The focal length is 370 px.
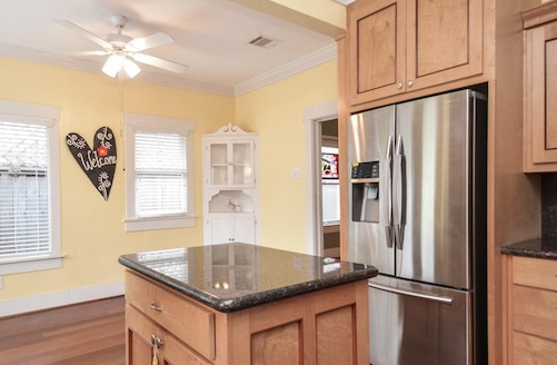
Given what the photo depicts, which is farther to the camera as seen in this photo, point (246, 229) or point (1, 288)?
point (246, 229)

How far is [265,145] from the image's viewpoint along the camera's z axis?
453 centimetres

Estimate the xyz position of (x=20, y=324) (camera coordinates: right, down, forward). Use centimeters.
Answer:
(-238, 131, 320)

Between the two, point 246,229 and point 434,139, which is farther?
point 246,229

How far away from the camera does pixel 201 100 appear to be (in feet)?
15.7

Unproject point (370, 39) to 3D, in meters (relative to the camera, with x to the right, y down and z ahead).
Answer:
(0.61, -0.95, 2.51)

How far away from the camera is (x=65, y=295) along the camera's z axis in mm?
3690

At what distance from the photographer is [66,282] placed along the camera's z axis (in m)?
3.71

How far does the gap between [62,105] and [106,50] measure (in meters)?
1.23

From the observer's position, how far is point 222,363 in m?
0.99

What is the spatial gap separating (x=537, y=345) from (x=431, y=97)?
1429mm

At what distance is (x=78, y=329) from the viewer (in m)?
3.09

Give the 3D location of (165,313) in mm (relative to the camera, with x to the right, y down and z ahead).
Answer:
(-404, 465, 1266)

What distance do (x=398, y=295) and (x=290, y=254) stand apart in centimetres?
99

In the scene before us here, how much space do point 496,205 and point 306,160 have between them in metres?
2.17

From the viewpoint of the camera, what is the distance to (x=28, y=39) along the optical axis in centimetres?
326

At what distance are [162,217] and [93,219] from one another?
0.79 metres

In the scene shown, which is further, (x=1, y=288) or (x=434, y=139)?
(x=1, y=288)

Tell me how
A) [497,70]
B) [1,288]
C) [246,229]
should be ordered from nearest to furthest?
1. [497,70]
2. [1,288]
3. [246,229]

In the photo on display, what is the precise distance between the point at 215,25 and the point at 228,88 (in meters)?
1.88

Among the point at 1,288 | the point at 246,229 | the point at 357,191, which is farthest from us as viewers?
the point at 246,229

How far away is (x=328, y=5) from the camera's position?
2580 millimetres

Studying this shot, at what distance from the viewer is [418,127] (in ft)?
7.16
